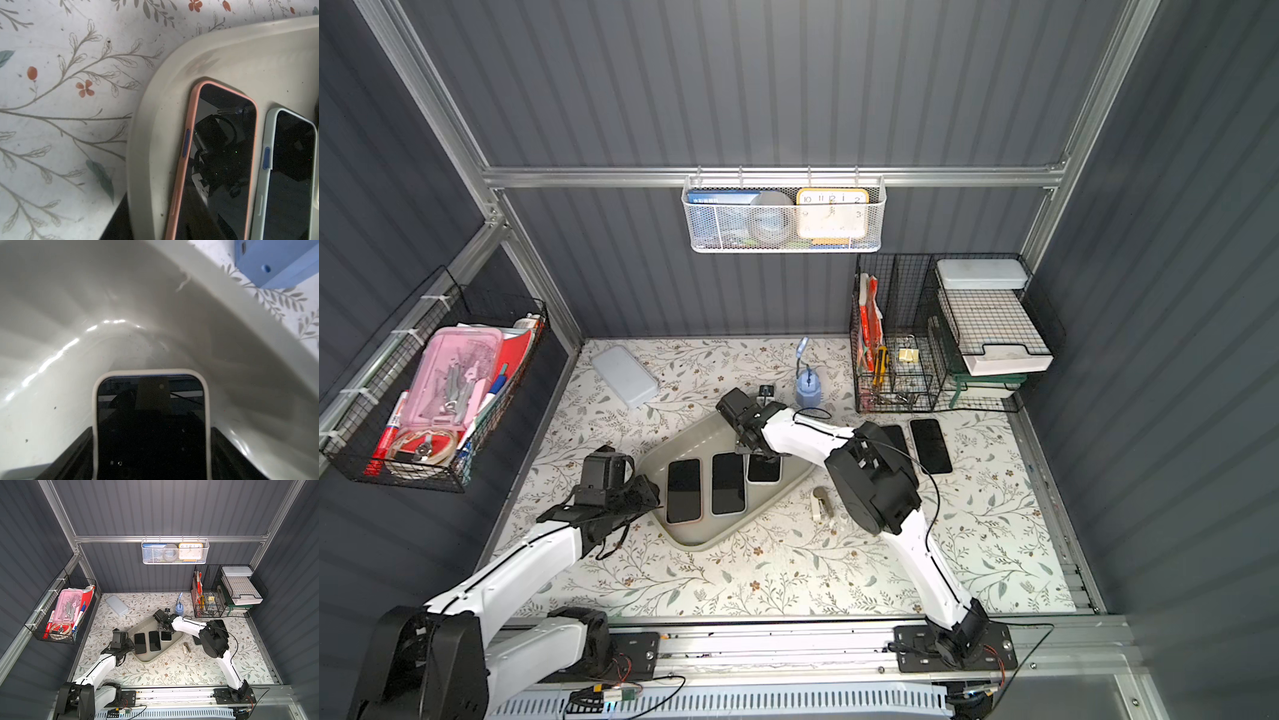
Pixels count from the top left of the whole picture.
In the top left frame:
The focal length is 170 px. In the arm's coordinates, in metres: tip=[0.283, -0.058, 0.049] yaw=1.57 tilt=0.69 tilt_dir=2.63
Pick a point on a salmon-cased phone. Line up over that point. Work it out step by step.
Salmon-cased phone: at (217, 158)
Where the gripper would land: (141, 177)
Gap right in the picture ≈ 0.058 m
Gap up in the picture ≈ 0.011 m
Picture right, in the arm's axes = (cos(yaw), sin(yaw)) = (cos(1.57), sin(1.57)) = (0.001, 1.000)
Picture up, in the arm's axes = (-sin(yaw), cos(yaw)) = (-1.000, 0.001)
Move = gap right × picture right + gap up × picture up = 0.058 × (0.001, 1.000) + 0.011 × (-1.000, 0.001) = (-0.011, 0.058) m
Target = tip + move = (0.283, -0.058) + (-0.011, 0.058) = (0.272, 0.000) m
Length of the move = √((-0.011)² + 0.058²) = 0.059 m
Lined up already (within 0.02 m)? 0.059 ≥ 0.02, so no
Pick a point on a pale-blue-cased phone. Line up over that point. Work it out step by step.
Pale-blue-cased phone: at (287, 180)
Where the gripper would land: (141, 177)
Gap right in the picture ≈ 0.143 m
Gap up in the picture ≈ -0.015 m
Picture right, in the arm's axes = (cos(yaw), sin(yaw)) = (cos(1.57), sin(1.57)) = (0.001, 1.000)
Picture up, in the arm's axes = (-sin(yaw), cos(yaw)) = (-1.000, 0.001)
Move = gap right × picture right + gap up × picture up = 0.143 × (0.001, 1.000) + (-0.015) × (-1.000, 0.001) = (0.015, 0.143) m
Target = tip + move = (0.283, -0.058) + (0.015, 0.143) = (0.298, 0.085) m
Length of the move = √(0.015² + 0.143²) = 0.144 m
Lined up already (within 0.02 m)? 0.144 ≥ 0.02, so no
